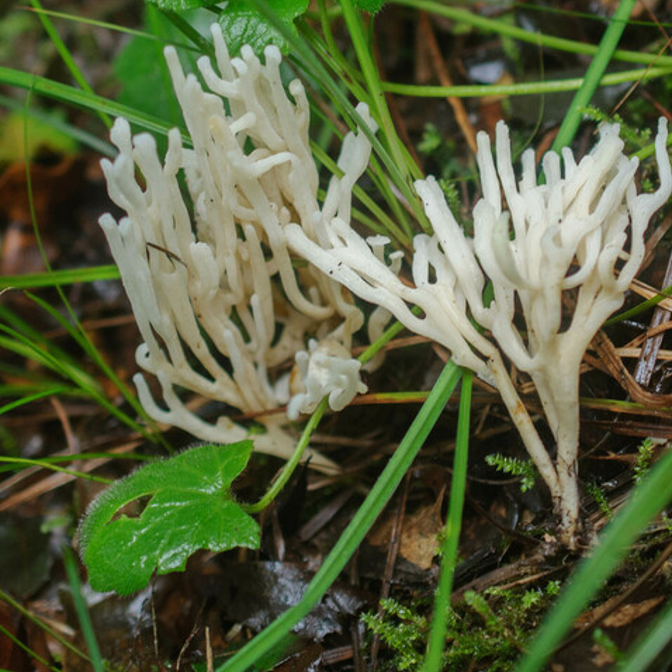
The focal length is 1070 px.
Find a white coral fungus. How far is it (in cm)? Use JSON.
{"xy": [234, 252], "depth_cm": 16.4}
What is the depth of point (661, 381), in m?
0.162
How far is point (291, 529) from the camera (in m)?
0.179
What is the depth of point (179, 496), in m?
0.154
